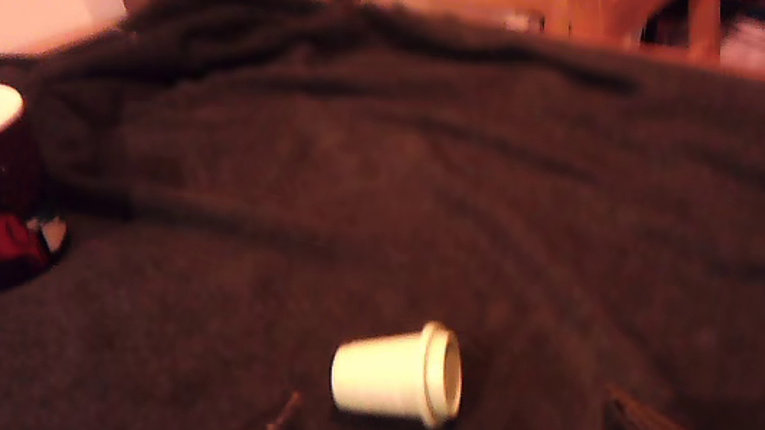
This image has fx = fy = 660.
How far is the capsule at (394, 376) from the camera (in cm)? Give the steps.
Actual size: about 4.9 cm
Edge pixels: (329, 376), (461, 376)
Apparent size = 461 - 329 = 132 px
Depth = focal length * actual size / apparent size = 660 * 4.9 / 132 = 24.5 cm
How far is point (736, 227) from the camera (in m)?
0.32
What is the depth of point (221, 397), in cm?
26.0
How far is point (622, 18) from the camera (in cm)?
61.1
